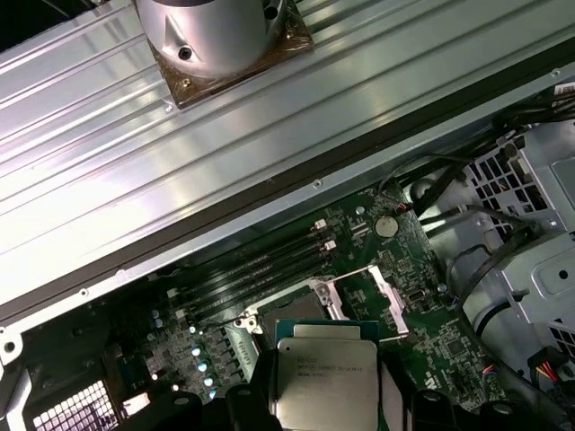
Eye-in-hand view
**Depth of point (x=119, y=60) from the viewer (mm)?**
Somewhere near 390 mm.

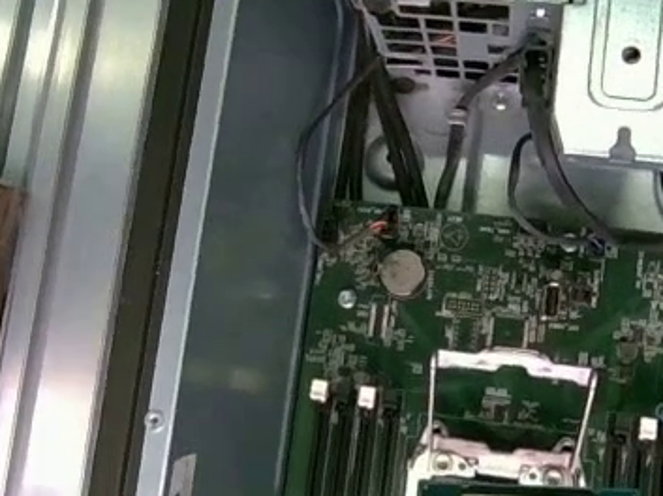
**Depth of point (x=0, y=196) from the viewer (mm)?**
Somewhere near 389 mm.

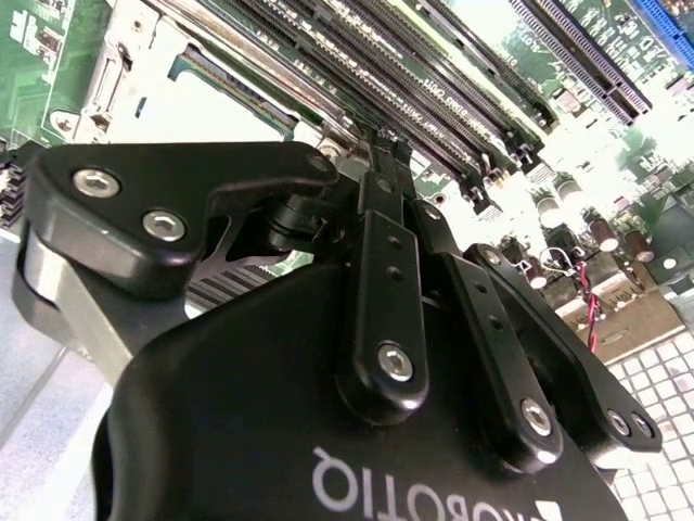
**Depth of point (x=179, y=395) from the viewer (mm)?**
Somewhere near 57 mm.

